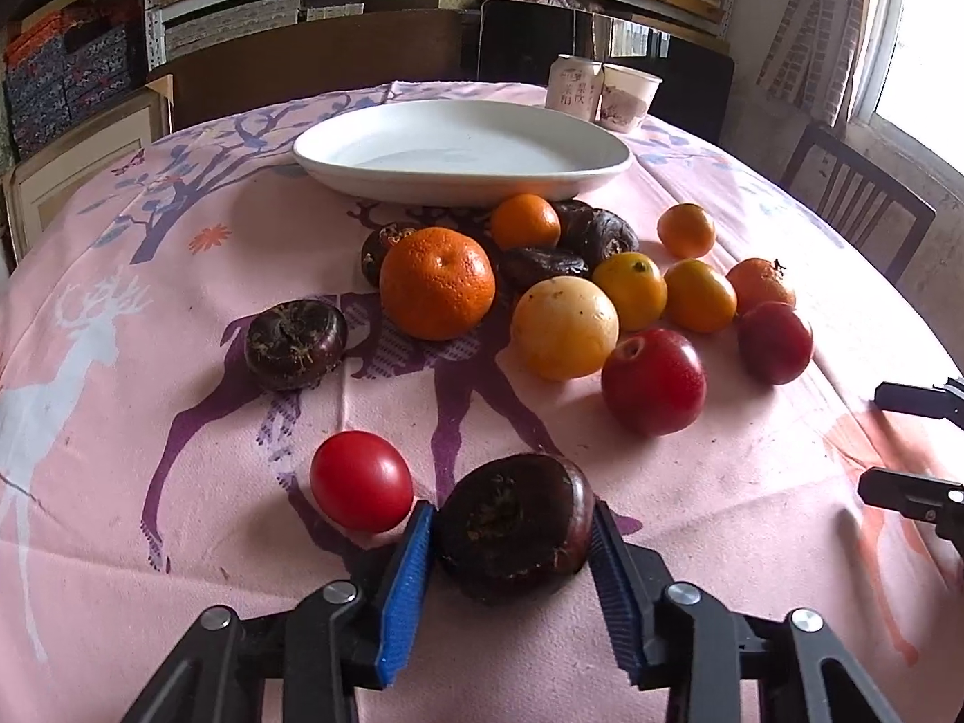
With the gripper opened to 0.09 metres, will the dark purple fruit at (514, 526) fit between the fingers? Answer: Yes
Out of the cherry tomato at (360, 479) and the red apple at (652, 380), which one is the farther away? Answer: The red apple
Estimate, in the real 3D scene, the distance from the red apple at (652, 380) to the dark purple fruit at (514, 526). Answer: 0.071 metres
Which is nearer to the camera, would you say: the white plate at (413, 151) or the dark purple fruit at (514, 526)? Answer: The dark purple fruit
